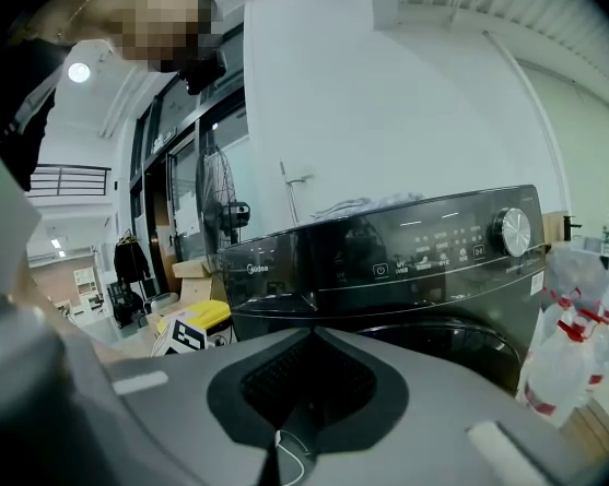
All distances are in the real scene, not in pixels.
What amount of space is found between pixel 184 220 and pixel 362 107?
90.04 inches

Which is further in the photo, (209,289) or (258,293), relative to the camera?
(209,289)

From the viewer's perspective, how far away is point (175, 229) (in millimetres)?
1970

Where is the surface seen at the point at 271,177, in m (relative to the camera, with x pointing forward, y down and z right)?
(1.083, -0.451, -0.227)

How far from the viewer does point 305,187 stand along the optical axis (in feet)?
3.37

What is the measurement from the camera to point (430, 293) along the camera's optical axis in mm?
171

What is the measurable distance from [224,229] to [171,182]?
1927 millimetres

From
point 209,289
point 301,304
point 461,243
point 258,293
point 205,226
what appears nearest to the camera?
point 461,243

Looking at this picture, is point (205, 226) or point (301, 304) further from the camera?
point (205, 226)

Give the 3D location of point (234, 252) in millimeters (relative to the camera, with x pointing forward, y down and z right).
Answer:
(285, 17, -127)

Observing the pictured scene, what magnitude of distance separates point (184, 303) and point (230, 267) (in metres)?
1.34

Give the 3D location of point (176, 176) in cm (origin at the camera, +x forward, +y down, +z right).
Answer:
(195.1, -96.0, -183.9)

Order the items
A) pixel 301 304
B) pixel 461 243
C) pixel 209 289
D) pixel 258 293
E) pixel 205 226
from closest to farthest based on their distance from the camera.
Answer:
pixel 461 243
pixel 301 304
pixel 258 293
pixel 205 226
pixel 209 289

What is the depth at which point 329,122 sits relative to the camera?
925 millimetres

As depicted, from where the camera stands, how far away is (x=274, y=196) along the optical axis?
108.5cm

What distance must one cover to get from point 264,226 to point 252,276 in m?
0.89

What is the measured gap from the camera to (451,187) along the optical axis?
28.89 inches

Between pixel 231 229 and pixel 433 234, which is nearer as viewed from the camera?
pixel 433 234

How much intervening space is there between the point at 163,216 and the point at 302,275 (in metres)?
3.22

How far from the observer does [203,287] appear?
1.15 m

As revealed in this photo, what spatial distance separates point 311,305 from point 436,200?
0.22 metres

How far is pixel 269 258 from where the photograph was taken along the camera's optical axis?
0.25 meters

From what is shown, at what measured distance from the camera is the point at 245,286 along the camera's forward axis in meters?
0.28
